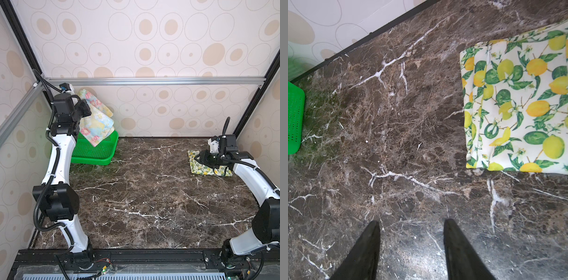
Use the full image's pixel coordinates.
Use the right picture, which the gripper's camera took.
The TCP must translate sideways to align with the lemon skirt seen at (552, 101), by 17.8 centimetres to the right.
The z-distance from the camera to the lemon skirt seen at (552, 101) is 19.7 centimetres.
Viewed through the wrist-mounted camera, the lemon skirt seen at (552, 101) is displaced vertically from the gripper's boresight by 3.8 centimetres up.
